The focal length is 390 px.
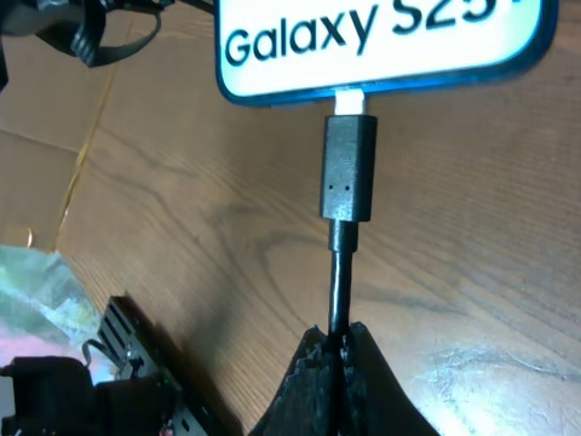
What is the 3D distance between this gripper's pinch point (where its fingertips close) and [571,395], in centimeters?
18.6

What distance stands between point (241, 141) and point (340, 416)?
0.422m

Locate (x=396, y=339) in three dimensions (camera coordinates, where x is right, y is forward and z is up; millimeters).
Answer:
(76, 276, -87)

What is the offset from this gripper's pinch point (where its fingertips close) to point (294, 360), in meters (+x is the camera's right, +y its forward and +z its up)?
(-0.007, -0.012, 0.005)

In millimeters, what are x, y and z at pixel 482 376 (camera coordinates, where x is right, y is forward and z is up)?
(118, 230, -97)

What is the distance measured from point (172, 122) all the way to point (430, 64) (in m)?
0.568

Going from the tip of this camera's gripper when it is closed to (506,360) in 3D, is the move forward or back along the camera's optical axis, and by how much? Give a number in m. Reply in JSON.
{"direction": "forward", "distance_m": 0.128}

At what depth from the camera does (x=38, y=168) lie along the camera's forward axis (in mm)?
801

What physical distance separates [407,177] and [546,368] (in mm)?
156

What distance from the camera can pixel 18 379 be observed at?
1.079ft

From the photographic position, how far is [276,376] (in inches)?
13.69

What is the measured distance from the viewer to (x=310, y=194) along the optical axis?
366 mm

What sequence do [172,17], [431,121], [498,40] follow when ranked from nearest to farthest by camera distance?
[498,40] < [431,121] < [172,17]

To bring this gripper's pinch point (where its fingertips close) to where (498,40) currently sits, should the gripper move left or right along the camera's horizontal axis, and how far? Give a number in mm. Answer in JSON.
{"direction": "right", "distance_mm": 26}

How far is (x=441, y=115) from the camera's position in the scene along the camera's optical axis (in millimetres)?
287

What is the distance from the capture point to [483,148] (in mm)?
259

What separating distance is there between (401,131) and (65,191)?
0.759 m

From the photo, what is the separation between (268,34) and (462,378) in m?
0.235

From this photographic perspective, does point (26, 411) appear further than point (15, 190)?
No

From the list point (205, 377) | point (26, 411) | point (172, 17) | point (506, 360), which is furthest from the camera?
point (172, 17)

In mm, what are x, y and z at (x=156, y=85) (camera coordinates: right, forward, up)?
(-216, 656, 216)

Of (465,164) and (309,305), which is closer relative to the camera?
(465,164)

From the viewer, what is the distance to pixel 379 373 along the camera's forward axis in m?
0.071

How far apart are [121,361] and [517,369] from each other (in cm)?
43.8

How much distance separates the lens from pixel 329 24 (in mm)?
80

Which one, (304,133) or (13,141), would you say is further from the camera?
(13,141)

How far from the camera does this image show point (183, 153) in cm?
54.9
